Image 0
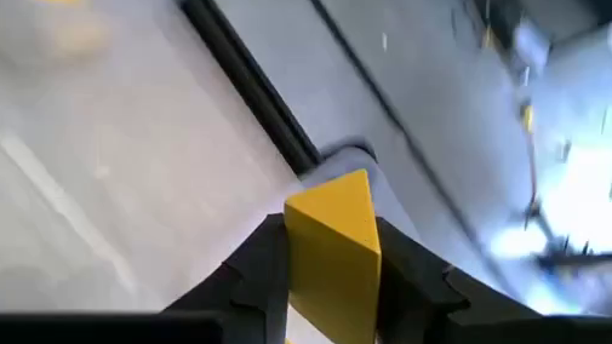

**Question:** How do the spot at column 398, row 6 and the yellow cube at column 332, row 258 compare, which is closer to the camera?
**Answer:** The yellow cube at column 332, row 258 is nearer.

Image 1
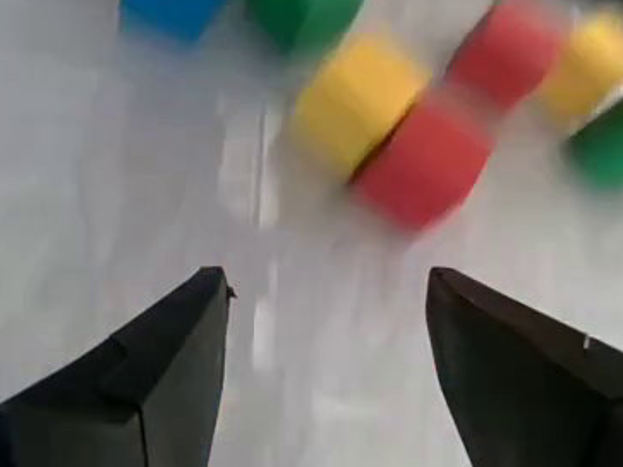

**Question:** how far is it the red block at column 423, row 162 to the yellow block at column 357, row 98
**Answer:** That's roughly 3 centimetres.

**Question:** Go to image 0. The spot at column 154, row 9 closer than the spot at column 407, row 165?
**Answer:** yes

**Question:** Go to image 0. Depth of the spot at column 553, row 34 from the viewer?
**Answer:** 282 centimetres.

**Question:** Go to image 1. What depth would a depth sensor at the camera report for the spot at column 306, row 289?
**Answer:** Maybe 18 centimetres.

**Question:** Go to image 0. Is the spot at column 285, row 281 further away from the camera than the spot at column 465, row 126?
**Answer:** no

